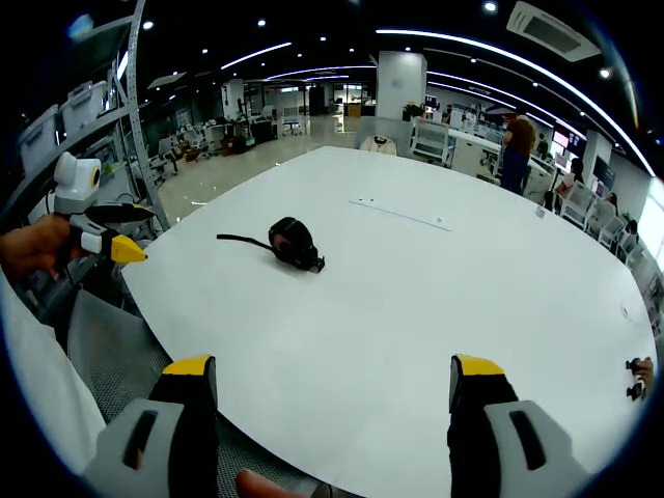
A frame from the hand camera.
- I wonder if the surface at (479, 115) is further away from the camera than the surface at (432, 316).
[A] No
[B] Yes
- [B] Yes
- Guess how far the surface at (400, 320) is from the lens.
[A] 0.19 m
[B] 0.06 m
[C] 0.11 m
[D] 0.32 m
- [D] 0.32 m
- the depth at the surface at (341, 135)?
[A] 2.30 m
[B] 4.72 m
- [B] 4.72 m
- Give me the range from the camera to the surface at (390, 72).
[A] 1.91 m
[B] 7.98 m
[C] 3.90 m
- [C] 3.90 m
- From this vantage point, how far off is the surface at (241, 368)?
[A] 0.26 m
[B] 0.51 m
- [A] 0.26 m
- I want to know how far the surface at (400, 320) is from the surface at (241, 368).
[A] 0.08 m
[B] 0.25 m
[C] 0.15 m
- [B] 0.25 m
